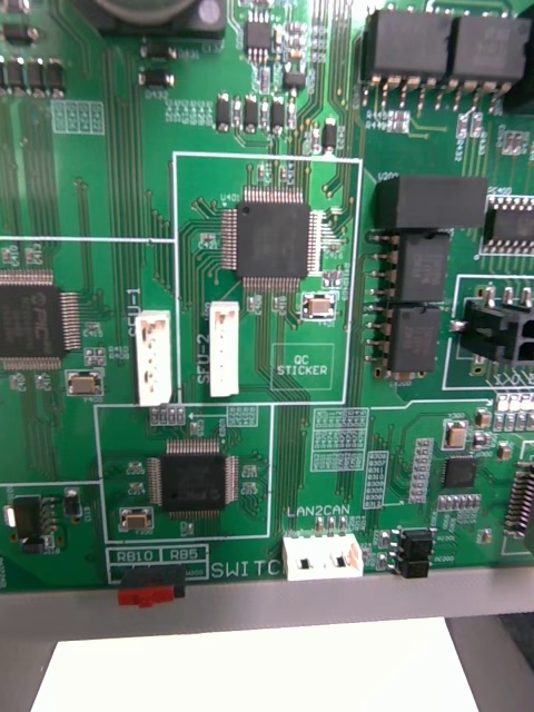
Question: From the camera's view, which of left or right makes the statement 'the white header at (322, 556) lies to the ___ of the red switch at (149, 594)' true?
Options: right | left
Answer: right

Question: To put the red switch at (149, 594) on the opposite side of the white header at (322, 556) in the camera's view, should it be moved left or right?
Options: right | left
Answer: right

